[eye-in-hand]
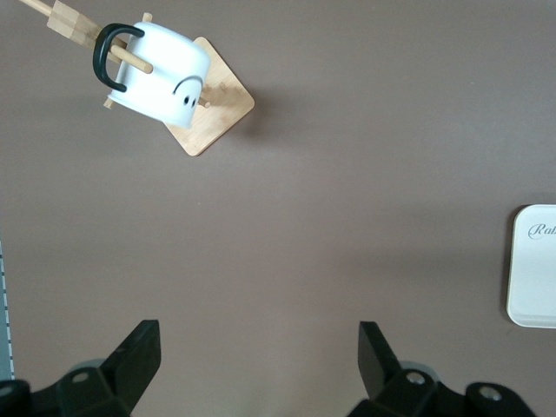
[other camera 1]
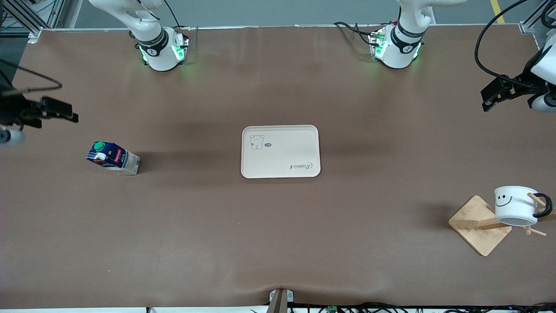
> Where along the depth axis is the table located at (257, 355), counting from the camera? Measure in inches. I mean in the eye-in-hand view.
27
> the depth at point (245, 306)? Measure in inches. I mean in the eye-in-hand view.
26
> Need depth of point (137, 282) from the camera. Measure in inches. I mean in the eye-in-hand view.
27
